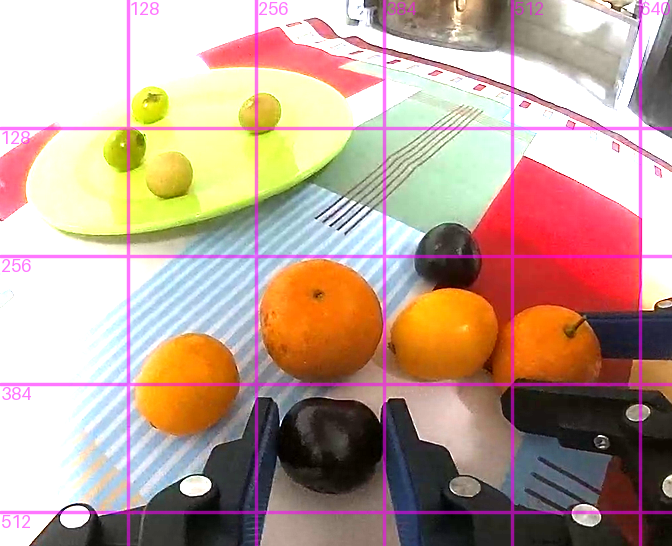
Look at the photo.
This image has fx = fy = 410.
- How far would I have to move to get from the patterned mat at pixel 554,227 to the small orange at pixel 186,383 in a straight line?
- Around 20.7 cm.
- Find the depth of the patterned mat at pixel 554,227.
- Around 21.3 cm.
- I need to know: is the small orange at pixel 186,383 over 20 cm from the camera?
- No.
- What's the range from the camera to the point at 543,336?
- Around 12.0 cm.
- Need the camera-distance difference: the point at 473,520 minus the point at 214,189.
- Around -14.5 cm.
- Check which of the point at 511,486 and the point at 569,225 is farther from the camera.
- The point at 569,225.
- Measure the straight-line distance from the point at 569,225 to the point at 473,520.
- Around 20.6 cm.
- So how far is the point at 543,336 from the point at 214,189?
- Around 17.1 cm.
